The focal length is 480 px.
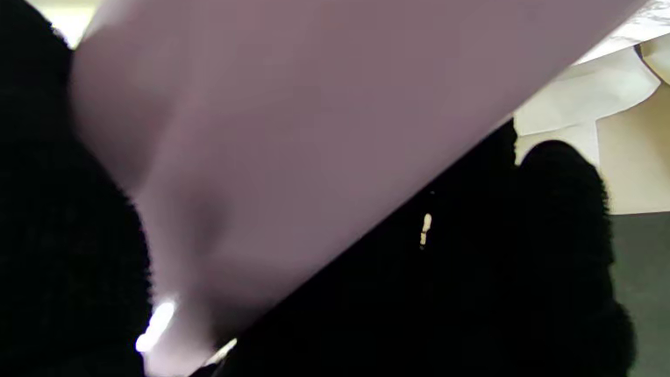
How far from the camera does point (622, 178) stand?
516mm

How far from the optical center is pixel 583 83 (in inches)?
21.26

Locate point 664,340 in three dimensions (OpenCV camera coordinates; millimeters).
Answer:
(322, 148, 469)

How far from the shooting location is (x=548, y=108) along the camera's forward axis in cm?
57.3

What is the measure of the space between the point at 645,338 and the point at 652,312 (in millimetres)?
27

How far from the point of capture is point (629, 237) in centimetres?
50.4

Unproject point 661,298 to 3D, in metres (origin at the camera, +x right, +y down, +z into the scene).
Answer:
(0.324, 0.109, 0.475)

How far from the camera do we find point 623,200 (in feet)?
1.68

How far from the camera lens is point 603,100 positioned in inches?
20.81

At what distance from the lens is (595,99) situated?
1.750 ft

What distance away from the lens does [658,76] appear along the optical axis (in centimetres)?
49.3

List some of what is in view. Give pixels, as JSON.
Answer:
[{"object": "thermos", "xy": [357, 53]}]
